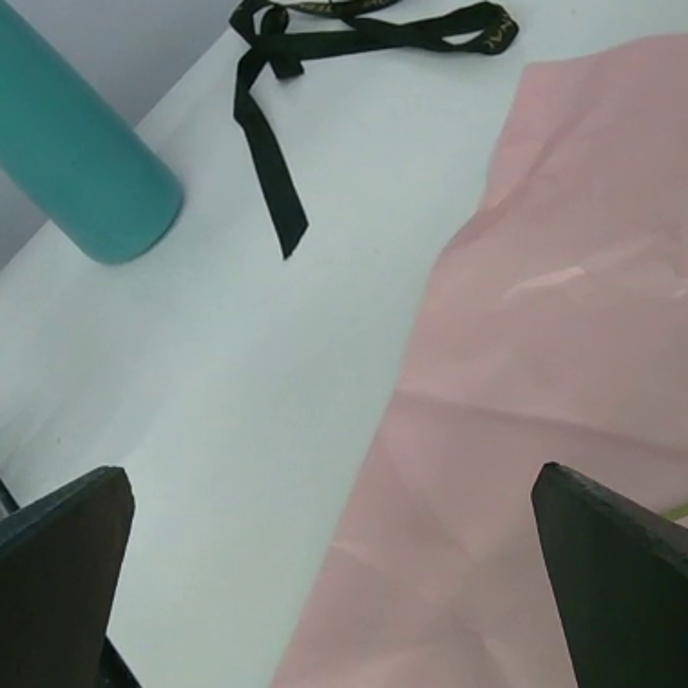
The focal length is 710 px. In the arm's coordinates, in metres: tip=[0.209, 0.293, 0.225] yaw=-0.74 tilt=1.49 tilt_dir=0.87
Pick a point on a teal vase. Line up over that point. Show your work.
Teal vase: at (24, 104)
Going straight down, the gripper lands at: (538, 683)
Error right in the image ≈ -0.246 m
Error up in the image ≈ 0.357 m
Image right, in the arm's axes = (cos(yaw), sin(yaw)) = (cos(-0.74), sin(-0.74)) = (0.738, -0.674)
Image up, in the arm's axes = (-sin(yaw), cos(yaw)) = (0.674, 0.738)
Move = error right * image right + error up * image up = -0.246 * (0.738, -0.674) + 0.357 * (0.674, 0.738) = (0.059, 0.429) m
Goal = tip + move = (0.209, 0.293) + (0.059, 0.429) = (0.268, 0.722) m
Length of the move = sqrt(0.059^2 + 0.429^2) = 0.433 m
Already lined up (within 0.02 m)? 0.433 >= 0.02, so no
